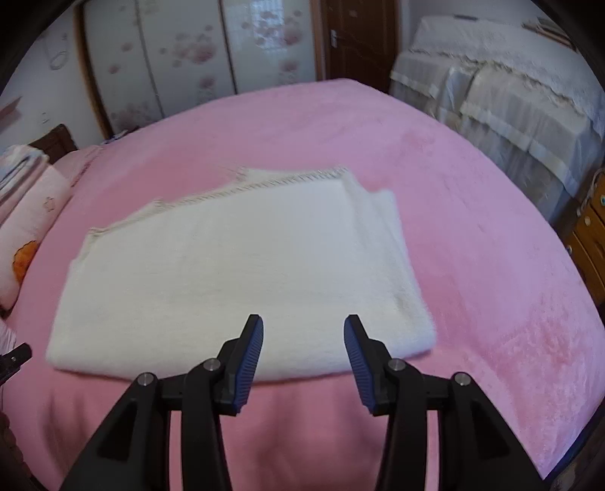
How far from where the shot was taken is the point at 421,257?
0.806 ft

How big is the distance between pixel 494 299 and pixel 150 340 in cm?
39.4

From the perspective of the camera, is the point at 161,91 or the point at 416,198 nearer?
the point at 416,198

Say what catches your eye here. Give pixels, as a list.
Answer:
- covered sofa (511, 94)

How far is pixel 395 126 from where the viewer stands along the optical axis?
1.659 feet

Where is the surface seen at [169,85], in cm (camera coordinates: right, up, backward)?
(-110.3, 146.0, -127.4)

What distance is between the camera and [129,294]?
9.63 inches

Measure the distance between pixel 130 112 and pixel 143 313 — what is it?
7.391 ft

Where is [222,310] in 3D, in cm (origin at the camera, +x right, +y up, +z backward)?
(-8.2, -5.2, -22.4)

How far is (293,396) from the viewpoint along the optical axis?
16.9 cm

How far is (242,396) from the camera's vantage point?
65mm

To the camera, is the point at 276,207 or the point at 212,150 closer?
the point at 276,207

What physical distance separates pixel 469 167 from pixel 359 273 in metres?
0.38

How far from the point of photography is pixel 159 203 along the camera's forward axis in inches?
14.53

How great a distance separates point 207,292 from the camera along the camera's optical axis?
23.9 centimetres

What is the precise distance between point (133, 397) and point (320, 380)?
15.6 cm

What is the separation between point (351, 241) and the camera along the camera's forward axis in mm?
261

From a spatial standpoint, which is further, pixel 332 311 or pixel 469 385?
pixel 332 311
